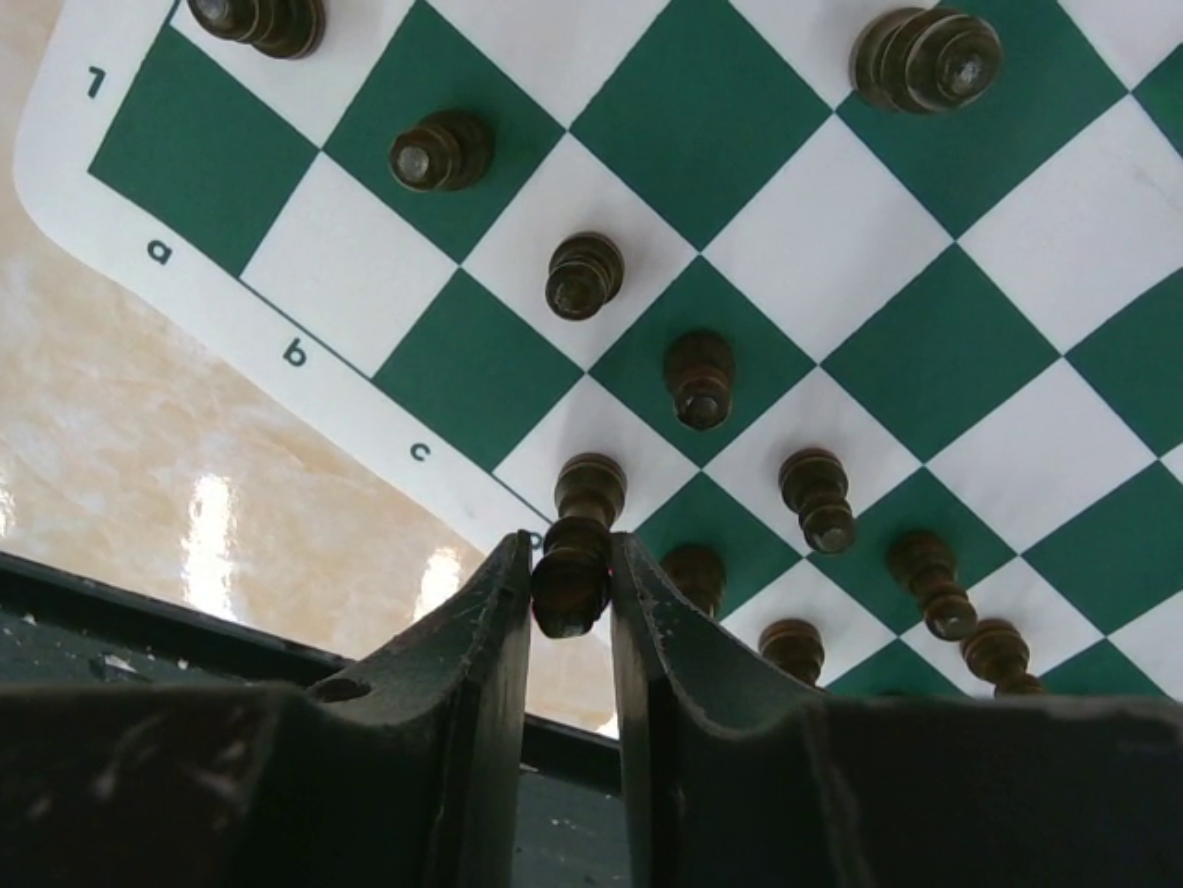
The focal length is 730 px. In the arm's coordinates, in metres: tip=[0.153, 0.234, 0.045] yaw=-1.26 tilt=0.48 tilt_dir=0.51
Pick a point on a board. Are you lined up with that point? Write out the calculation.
Board: pixel (943, 295)
Spot straight below the gripper: (573, 548)
Gap right in the picture: about 0.076 m
Gap up in the picture: about 0.048 m
Picture right, in the arm's axes = (cos(yaw), sin(yaw)) = (cos(-1.26), sin(-1.26)) = (0.306, -0.952)
Picture up, in the arm's axes = (-sin(yaw), cos(yaw)) = (0.952, 0.306)
Move = gap right * picture right + gap up * picture up = 0.076 * (0.306, -0.952) + 0.048 * (0.952, 0.306) = (0.069, -0.058) m
Goal = tip + move = (0.153, 0.234) + (0.069, -0.058) = (0.222, 0.176) m
Length of the move = sqrt(0.069^2 + (-0.058)^2) = 0.090 m
Lined up (within 0.02 m)? 0.090 >= 0.02, so no
